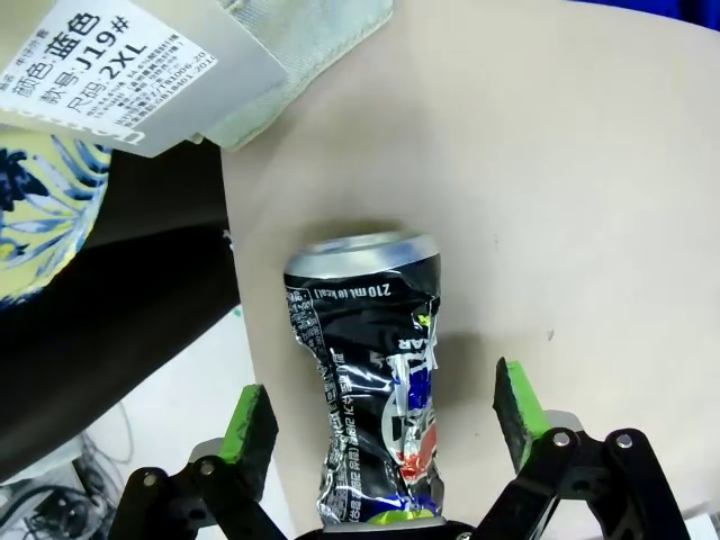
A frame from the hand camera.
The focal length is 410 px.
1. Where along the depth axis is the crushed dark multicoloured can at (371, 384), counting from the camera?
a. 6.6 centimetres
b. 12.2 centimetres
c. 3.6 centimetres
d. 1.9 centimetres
b
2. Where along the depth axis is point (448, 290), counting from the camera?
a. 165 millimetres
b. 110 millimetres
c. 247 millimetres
a
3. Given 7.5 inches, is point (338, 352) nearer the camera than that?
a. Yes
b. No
a
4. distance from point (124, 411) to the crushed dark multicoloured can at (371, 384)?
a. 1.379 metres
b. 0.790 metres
a
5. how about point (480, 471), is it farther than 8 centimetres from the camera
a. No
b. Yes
b
